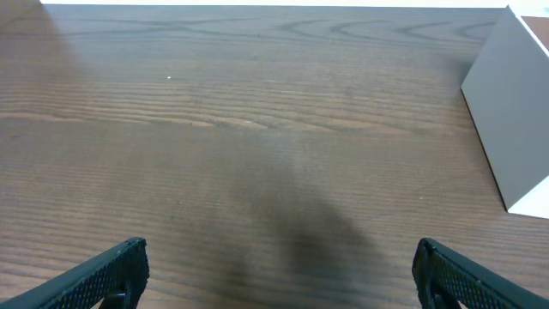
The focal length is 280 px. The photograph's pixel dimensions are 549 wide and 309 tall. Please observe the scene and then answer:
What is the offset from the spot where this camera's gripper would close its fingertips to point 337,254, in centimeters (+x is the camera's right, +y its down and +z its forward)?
(4.9, 4.4, 12.4)

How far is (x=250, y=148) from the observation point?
29.6cm

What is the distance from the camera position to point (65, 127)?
0.32 meters

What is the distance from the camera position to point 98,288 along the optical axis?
72mm

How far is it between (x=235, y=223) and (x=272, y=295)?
66 millimetres

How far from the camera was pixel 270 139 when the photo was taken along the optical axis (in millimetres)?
303

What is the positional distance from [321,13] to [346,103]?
26.5 centimetres

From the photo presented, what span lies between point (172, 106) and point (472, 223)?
13.25 inches

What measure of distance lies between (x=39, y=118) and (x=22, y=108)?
0.04m

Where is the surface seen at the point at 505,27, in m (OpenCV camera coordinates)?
(0.228, -0.127, 0.274)

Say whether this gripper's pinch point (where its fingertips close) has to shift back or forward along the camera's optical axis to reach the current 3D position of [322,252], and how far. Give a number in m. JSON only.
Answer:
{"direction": "forward", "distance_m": 0.125}

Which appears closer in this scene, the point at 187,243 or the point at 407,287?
the point at 407,287

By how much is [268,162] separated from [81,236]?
0.17 meters

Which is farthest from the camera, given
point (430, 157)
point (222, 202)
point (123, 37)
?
point (123, 37)

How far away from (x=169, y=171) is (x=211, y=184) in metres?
0.05

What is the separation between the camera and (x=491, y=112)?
0.28 metres

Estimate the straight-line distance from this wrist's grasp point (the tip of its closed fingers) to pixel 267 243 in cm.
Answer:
13.6

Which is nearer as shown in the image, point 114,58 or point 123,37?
point 114,58

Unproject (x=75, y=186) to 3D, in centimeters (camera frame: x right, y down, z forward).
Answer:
(-19.6, 3.0, 26.8)

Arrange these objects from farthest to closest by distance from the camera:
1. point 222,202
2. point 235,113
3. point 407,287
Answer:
point 235,113 > point 222,202 > point 407,287

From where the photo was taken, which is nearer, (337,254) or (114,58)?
(337,254)

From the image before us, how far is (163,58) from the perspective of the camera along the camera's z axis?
1.381 ft

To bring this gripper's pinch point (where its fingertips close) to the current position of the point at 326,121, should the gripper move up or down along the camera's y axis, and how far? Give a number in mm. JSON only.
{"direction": "up", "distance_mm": 72}

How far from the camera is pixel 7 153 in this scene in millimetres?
299

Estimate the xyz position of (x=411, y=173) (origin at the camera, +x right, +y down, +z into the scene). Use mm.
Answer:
(131, 18, 269)

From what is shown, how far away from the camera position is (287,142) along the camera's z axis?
0.30 m

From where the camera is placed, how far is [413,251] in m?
0.22
